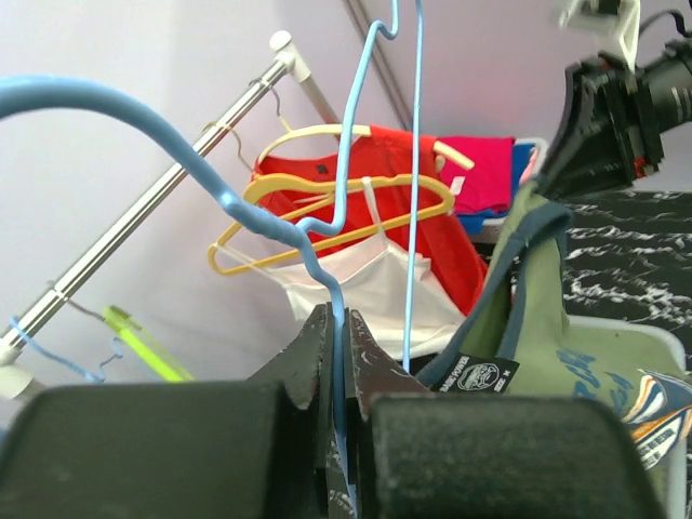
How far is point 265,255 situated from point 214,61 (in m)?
0.36

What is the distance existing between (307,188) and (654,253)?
0.61 m

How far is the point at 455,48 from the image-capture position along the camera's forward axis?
881mm

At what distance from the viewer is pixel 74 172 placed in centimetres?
59.7

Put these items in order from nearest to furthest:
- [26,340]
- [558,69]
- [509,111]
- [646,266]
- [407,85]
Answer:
[26,340]
[646,266]
[558,69]
[509,111]
[407,85]

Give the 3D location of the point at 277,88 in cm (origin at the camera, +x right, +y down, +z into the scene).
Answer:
(-13.9, -34.6, 82.9)

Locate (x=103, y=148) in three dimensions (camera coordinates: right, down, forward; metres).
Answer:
(-0.363, -0.170, 0.620)

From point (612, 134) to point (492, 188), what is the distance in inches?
21.75

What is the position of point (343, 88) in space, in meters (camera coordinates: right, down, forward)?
(-0.009, -0.392, 0.940)

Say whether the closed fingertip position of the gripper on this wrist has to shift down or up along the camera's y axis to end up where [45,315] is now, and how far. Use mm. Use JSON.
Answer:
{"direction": "down", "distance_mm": 27}

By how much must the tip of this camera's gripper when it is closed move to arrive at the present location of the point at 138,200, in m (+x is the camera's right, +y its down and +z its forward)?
(-0.213, -0.084, 0.283)

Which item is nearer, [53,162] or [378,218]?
[378,218]

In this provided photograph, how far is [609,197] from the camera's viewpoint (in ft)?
2.77

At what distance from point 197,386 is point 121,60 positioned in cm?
73.5

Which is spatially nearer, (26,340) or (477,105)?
(26,340)

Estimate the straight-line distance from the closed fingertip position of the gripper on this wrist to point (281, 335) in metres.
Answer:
0.80

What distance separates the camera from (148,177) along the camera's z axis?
672mm

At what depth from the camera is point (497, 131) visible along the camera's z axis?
3.197 feet

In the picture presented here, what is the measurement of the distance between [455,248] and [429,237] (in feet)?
0.13

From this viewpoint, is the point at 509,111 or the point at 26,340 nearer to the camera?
the point at 26,340

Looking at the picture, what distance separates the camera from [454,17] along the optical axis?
83.5cm

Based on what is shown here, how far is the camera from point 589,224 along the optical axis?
823 mm

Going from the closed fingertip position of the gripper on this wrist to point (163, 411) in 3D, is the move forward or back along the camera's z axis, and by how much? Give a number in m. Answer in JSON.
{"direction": "back", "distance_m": 0.116}

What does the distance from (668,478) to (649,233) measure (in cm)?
46.8

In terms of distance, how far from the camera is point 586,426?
0.03 metres

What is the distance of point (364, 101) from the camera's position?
1.00 meters

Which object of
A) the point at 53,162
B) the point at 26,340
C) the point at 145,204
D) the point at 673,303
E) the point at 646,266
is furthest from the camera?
the point at 646,266
